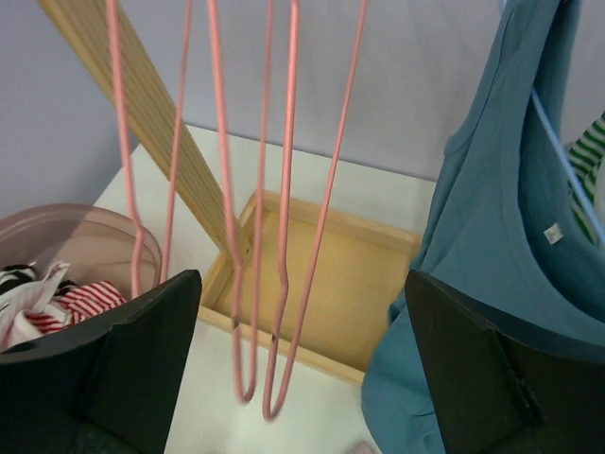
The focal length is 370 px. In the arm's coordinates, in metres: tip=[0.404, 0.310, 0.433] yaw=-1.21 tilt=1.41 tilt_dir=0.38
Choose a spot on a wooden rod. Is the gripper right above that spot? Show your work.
Wooden rod: pixel (80, 21)
Where the gripper would land: (343, 401)
Offset right in the picture: about -0.146 m
Offset up in the picture: about 0.183 m
Picture right, in the arm's axes = (cos(yaw), sin(yaw)) = (cos(-1.21), sin(-1.21)) = (0.353, -0.936)
Picture up, in the arm's axes = (-sin(yaw), cos(yaw)) = (0.936, 0.353)
Move = offset right * picture right + offset up * picture up = -0.146 * (0.353, -0.936) + 0.183 * (0.936, 0.353) = (0.120, 0.201) m
Target = tip + move = (0.404, 0.310) + (0.120, 0.201) = (0.524, 0.511) m
Length of the move = sqrt(0.120^2 + 0.201^2) = 0.234 m
Lined up (within 0.02 m)? 0.234 >= 0.02, so no
